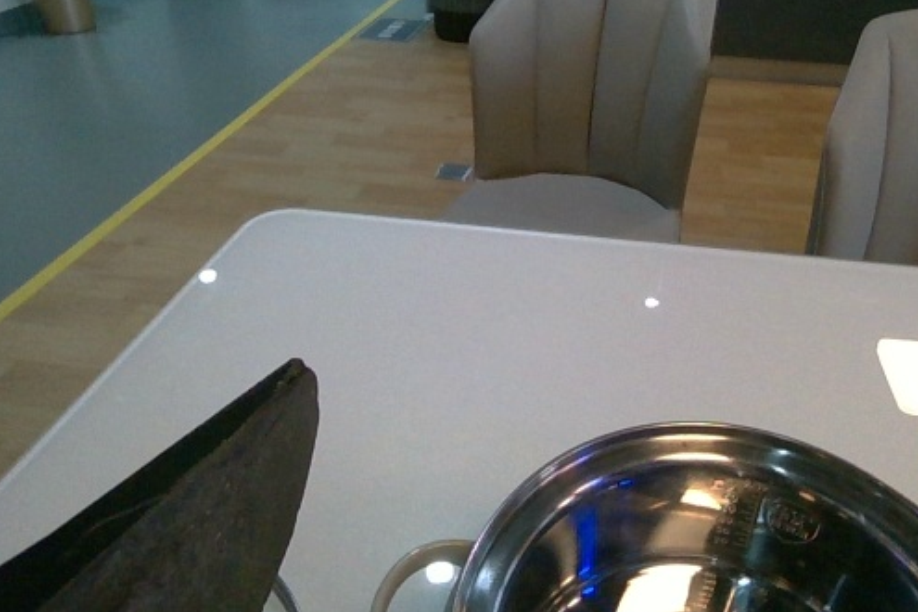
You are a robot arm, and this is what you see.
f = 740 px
Query: How close are the fingertips to the pot @ (670,546), distance-wise?
Result: Looks like 316 millimetres.
